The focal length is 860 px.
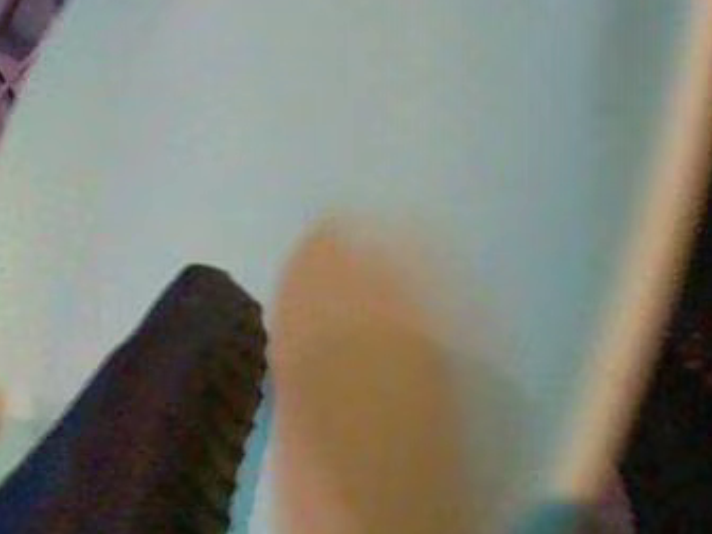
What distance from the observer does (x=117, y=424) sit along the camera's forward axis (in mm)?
69

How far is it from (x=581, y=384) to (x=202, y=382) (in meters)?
0.034

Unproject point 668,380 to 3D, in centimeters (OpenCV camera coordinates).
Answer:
(2.8, 1.0, 7.7)

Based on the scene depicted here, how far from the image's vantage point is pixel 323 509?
0.327 feet

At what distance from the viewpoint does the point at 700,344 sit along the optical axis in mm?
77

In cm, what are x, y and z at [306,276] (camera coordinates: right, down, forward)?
(-0.7, 0.1, 11.8)

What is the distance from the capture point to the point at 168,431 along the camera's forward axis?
71mm

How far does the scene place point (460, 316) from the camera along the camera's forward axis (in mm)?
91

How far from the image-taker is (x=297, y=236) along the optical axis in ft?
0.405

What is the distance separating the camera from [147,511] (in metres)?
0.065

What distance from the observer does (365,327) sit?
0.105 meters

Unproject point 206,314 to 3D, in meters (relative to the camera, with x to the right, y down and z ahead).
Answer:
(-0.015, 0.005, 0.086)

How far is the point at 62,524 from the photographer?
62mm
